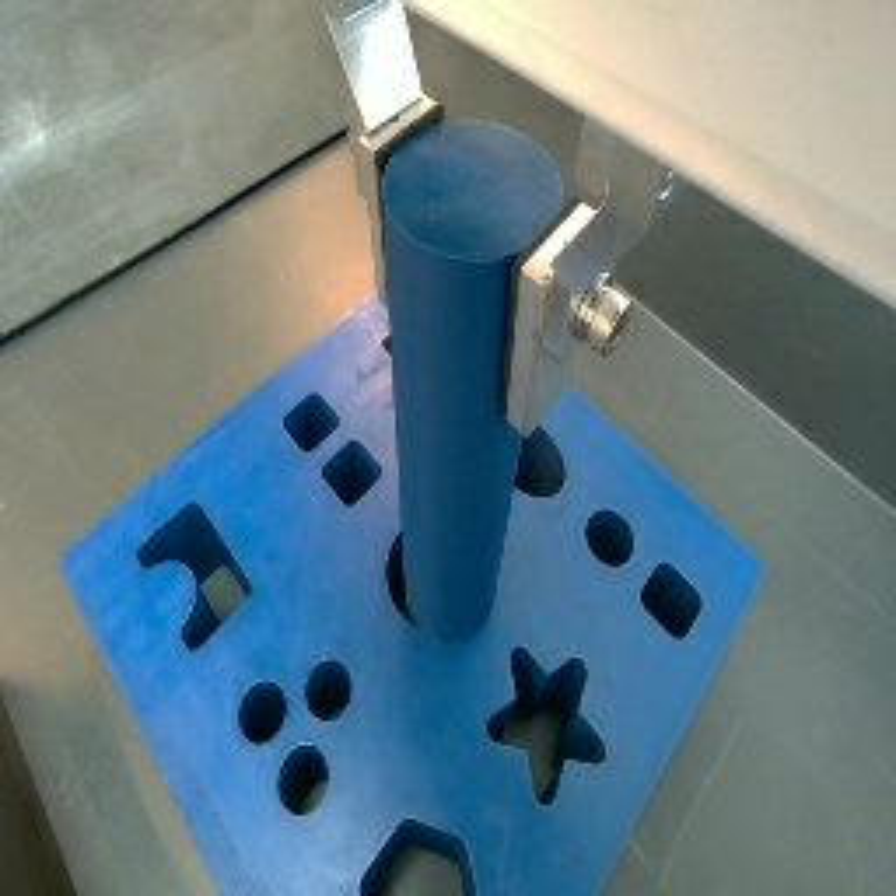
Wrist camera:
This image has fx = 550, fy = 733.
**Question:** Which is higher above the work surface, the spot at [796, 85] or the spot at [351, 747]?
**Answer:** spot at [796, 85]

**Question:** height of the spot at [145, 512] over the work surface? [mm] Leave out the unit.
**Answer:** 51

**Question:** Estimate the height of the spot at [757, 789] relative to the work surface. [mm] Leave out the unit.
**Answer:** 0

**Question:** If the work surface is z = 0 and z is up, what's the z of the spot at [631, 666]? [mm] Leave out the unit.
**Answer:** 51

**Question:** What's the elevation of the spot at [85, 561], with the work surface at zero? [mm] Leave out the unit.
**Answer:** 51

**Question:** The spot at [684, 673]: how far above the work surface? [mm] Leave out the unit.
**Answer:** 51

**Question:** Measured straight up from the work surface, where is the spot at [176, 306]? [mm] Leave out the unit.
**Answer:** 0

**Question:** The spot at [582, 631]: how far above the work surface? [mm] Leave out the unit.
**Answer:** 51

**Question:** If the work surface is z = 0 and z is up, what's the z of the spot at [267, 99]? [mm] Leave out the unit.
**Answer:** 35

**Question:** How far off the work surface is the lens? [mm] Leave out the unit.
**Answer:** 274

